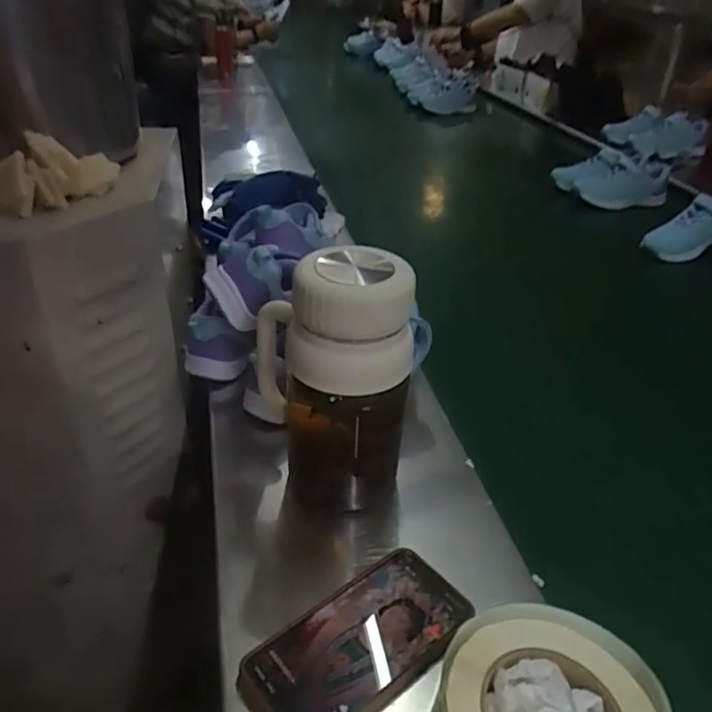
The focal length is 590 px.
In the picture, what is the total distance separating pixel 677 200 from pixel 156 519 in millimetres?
1160

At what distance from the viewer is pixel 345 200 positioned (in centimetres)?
141.2

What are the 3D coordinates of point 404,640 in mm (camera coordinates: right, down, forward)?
(33, 194, 400)

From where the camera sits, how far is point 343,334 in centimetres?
41.1

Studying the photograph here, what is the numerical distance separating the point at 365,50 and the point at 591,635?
2.576m

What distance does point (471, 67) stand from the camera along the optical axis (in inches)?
75.72

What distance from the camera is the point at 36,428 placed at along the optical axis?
0.631 metres

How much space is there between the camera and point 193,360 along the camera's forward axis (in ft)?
2.074

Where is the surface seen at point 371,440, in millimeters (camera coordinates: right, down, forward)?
(12, 69, 483)

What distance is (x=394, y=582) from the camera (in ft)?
1.431

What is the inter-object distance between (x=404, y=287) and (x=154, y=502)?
53.0cm

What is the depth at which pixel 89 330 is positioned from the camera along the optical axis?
23.91 inches

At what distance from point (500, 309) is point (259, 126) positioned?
159.3 cm

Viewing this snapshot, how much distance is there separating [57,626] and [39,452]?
0.311 m

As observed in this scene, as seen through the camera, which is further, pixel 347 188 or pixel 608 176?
pixel 347 188

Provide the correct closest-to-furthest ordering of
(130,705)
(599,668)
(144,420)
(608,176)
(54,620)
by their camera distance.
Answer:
(599,668), (144,420), (54,620), (130,705), (608,176)

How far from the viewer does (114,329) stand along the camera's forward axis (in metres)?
0.617

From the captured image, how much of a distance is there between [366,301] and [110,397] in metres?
0.379

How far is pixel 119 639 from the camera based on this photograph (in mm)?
836

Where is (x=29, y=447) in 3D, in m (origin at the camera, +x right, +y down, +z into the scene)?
(-0.366, 0.102, 0.644)

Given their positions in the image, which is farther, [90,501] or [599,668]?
[90,501]

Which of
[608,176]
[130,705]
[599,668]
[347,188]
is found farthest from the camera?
[347,188]
